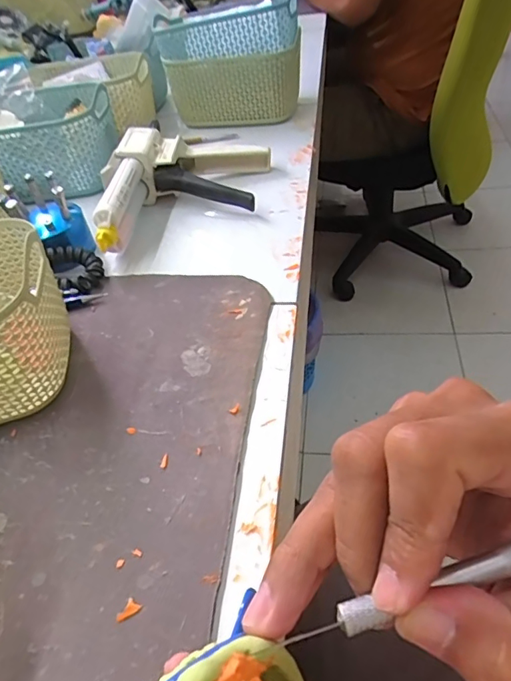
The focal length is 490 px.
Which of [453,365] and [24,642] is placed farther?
[453,365]

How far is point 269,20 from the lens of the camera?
20.27 inches

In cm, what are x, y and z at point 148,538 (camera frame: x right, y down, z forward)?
(-5.3, 9.8, 24.7)

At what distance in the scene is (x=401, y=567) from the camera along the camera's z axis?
12.8 centimetres

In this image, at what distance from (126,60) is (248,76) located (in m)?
0.160

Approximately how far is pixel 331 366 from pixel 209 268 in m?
0.944

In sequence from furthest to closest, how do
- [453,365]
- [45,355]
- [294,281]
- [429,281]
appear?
[429,281], [453,365], [294,281], [45,355]

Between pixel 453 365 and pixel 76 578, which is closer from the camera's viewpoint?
pixel 76 578

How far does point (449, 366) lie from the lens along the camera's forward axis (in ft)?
4.349

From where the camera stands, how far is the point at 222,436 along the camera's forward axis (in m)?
0.284

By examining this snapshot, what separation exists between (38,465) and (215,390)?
110 mm

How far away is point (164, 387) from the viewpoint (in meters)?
0.316

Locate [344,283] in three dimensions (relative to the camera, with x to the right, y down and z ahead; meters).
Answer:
(0.274, -0.176, 1.495)

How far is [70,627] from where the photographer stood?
0.223 m

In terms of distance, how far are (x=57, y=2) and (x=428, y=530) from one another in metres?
1.040

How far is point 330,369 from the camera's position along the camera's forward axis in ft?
4.248

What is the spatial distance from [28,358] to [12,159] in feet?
0.963

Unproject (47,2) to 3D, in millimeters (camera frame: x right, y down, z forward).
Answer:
(-364, -592, 844)

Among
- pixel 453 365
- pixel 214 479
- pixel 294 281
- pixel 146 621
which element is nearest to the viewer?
pixel 146 621

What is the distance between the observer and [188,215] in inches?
18.39

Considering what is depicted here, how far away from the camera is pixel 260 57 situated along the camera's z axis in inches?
21.10

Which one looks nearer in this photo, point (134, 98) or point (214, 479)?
point (214, 479)

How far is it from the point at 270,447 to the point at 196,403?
0.055 m
